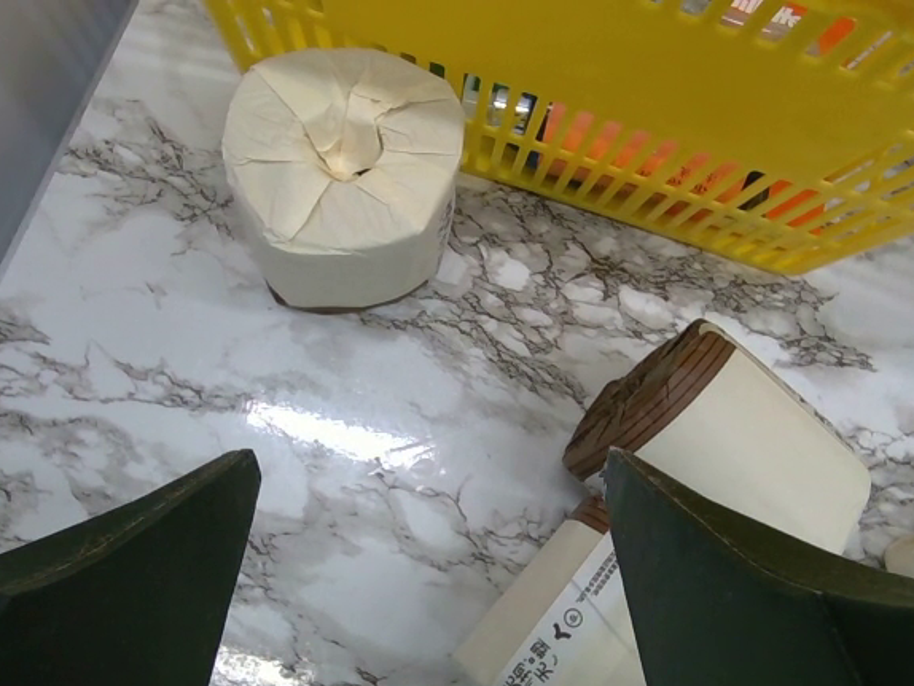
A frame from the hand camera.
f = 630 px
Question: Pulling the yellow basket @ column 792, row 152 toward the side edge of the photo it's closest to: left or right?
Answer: right

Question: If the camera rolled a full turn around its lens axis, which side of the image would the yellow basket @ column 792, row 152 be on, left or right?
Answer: right

